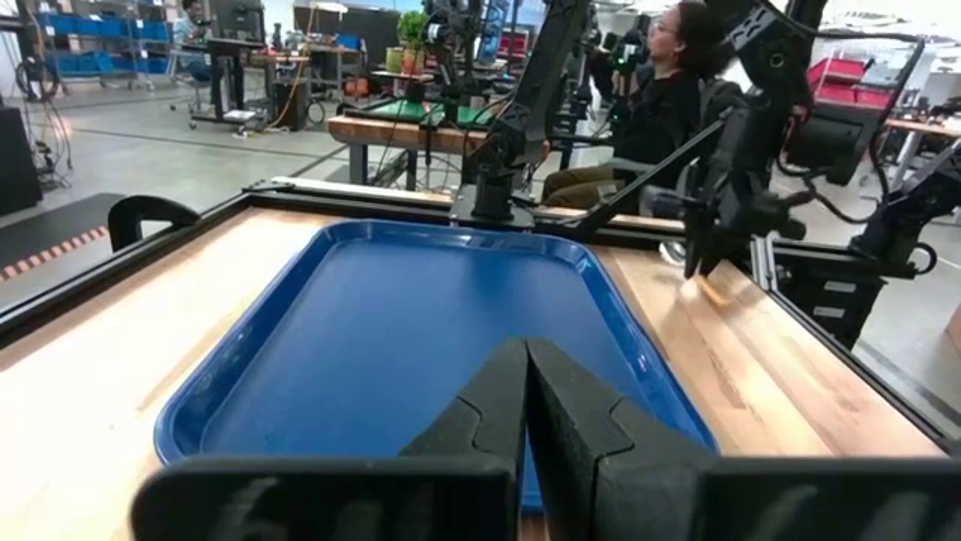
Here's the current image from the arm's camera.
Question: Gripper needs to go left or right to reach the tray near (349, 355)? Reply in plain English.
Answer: With the gripper as reference, the tray near (349, 355) sits to the left.

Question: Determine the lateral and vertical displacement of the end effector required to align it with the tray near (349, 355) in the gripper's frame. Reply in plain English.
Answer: The in-plane displacement from the gripper axis to the tray near (349, 355) amounts to 122 millimeters left and 144 millimeters down.

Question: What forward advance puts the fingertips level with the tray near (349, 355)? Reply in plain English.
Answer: Along the tool axis, the tray near (349, 355) sits beyond the tool tip by 256 millimeters.

